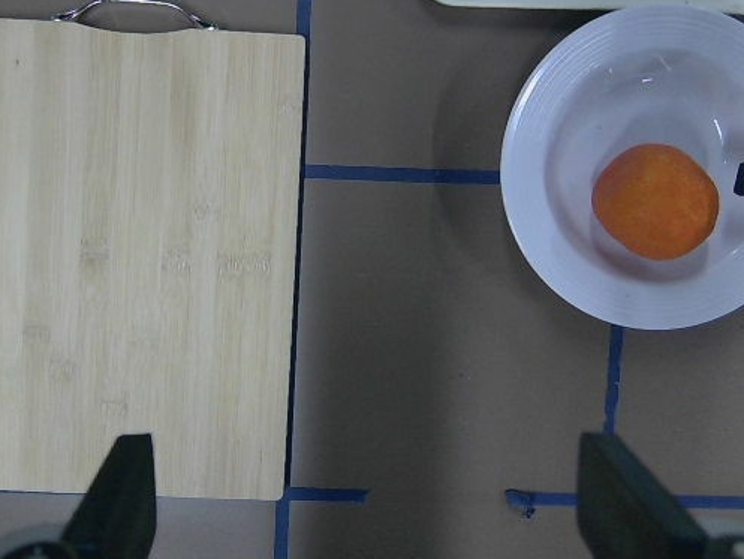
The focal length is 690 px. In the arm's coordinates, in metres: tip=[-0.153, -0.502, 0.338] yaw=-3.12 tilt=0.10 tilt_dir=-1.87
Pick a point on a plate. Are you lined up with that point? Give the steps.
Plate: at (680, 75)
Spot straight below the gripper: (313, 273)
Gap right in the image ≈ 0.260 m
Gap up in the image ≈ 0.135 m
Image right, in the arm's axes = (cos(yaw), sin(yaw)) = (cos(-3.12), sin(-3.12)) = (-1.000, -0.022)
Image up, in the arm's axes = (-sin(yaw), cos(yaw)) = (0.022, -1.000)
Move = gap right × image right + gap up × image up = 0.260 × (-1.000, -0.022) + 0.135 × (0.022, -1.000) = (-0.257, -0.141) m
Goal = tip + move = (-0.153, -0.502) + (-0.257, -0.141) = (-0.410, -0.643) m
Distance to move = √((-0.257)² + (-0.141)²) = 0.293 m
Lined up (within 0.02 m)? 0.293 ≥ 0.02, so no
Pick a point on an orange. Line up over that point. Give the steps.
Orange: at (653, 195)
Spot straight below the gripper: (313, 273)
Gap right in the image ≈ 0.220 m
Gap up in the image ≈ 0.052 m
Image right, in the arm's axes = (cos(yaw), sin(yaw)) = (cos(-3.12), sin(-3.12)) = (-1.000, -0.022)
Image up, in the arm's axes = (-sin(yaw), cos(yaw)) = (0.022, -1.000)
Move = gap right × image right + gap up × image up = 0.220 × (-1.000, -0.022) + 0.052 × (0.022, -1.000) = (-0.219, -0.057) m
Goal = tip + move = (-0.153, -0.502) + (-0.219, -0.057) = (-0.372, -0.559) m
Distance to move = √((-0.219)² + (-0.057)²) = 0.226 m
Lined up before the move (within 0.02 m)? 0.226 ≥ 0.02, so no
